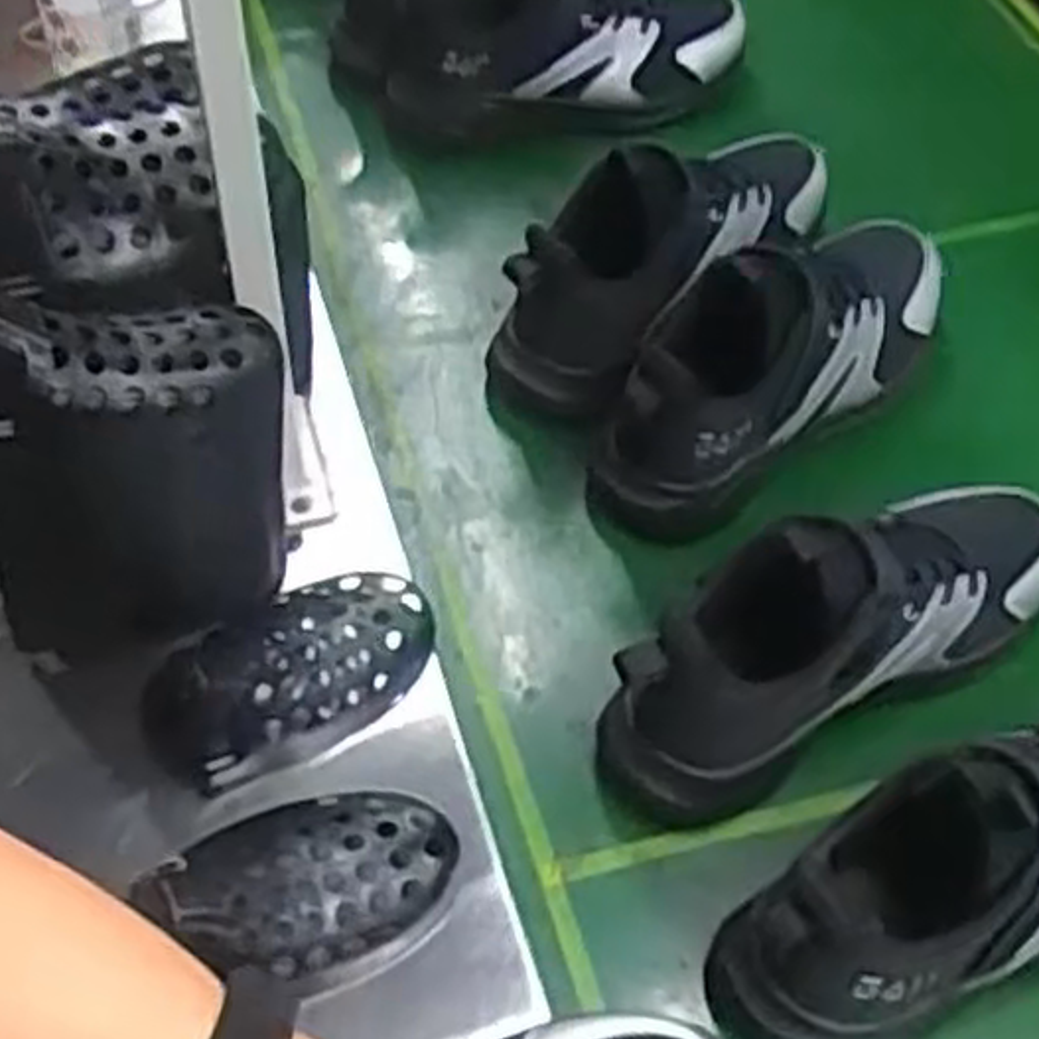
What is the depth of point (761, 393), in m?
0.726
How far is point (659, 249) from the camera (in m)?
0.751
